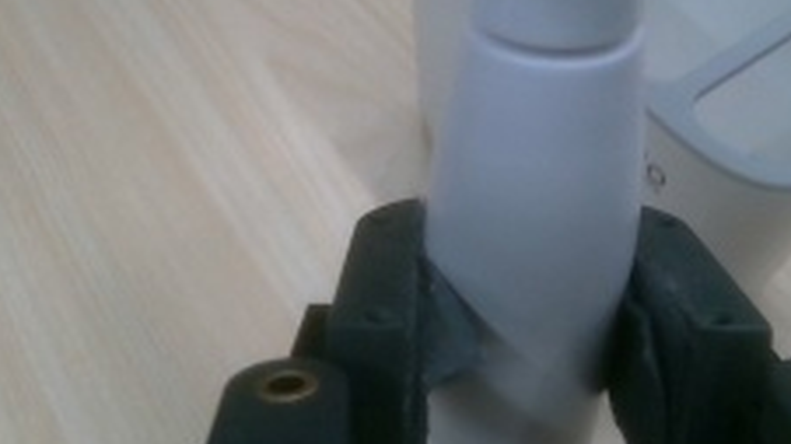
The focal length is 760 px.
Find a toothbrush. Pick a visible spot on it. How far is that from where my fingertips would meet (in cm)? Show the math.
Where the fingertips would meet: pixel (503, 253), depth ≈ 11.2 cm
Toothbrush: pixel (533, 180), depth ≈ 7.9 cm
Forward = object depth - fingertip depth = 7.9 - 11.2 = -3.3 cm
Right of the fingertips ≈ 0.1 cm
Down from the fingertips ≈ -1.0 cm
Total distance = sqrt(forward^2 + right^2 + down^2) = sqrt((-3.3)^2 + 0.1^2 + (-1.0)^2) = 3.4 cm
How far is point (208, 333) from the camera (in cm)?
26.0
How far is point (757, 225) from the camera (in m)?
0.176
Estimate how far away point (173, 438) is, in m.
0.242
